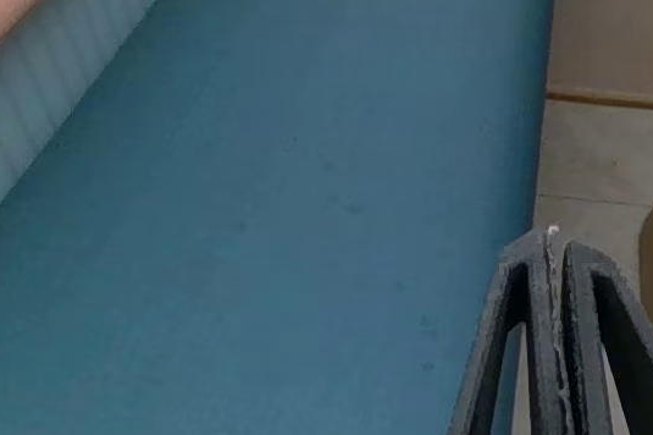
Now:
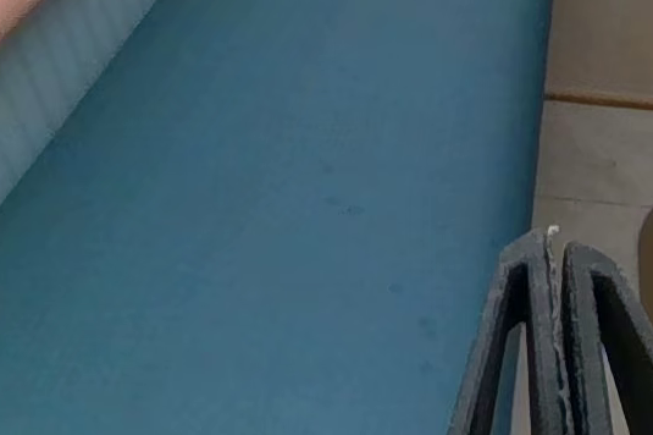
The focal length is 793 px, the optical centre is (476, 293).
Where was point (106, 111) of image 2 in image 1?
[107, 109]
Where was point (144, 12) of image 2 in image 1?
[145, 10]
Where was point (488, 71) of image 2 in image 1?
[490, 70]
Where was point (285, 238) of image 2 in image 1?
[285, 237]
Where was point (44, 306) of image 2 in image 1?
[44, 303]
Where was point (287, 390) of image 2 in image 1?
[288, 388]
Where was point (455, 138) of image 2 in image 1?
[457, 137]
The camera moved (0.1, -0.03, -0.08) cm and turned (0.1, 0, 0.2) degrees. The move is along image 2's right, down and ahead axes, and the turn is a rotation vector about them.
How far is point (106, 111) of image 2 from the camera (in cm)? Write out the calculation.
Same point in image 1: (107, 109)
Lens distortion: small
Without the rotation = (107, 109) rotated by (-0.1, 0, -0.2) degrees = (107, 112)
Parallax in x = 107 - 106 = 1 px, too small to triangulate
Depth: about 84.6 cm
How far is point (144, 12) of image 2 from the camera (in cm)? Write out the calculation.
Same point in image 1: (145, 10)
Lens distortion: small
Without the rotation = (145, 10) rotated by (-0.1, 0, -0.2) degrees = (144, 13)
Parallax in y = 13 - 12 = 1 px, too small to triangulate
Depth: about 99.6 cm
